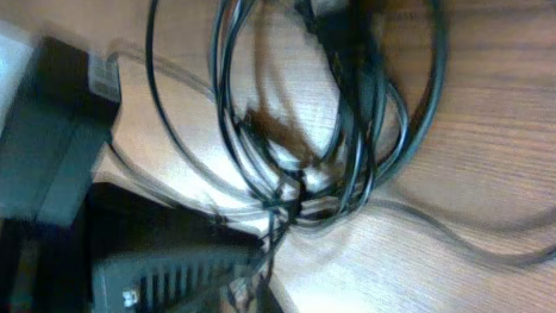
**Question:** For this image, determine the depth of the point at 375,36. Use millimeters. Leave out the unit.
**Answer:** 147

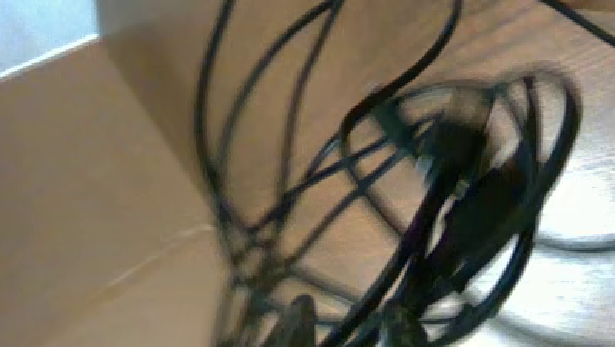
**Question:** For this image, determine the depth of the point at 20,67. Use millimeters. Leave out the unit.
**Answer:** 924

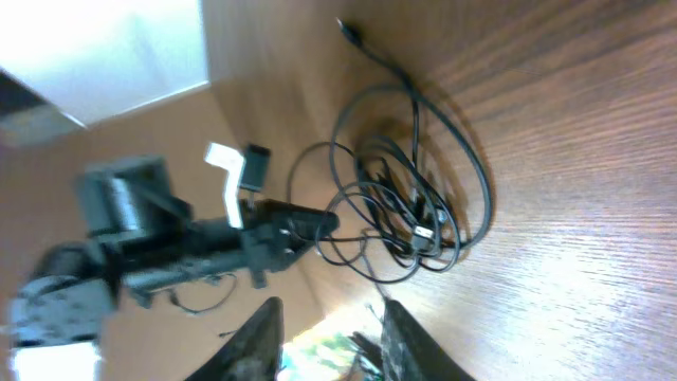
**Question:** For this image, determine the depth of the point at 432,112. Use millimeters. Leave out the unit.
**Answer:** 217

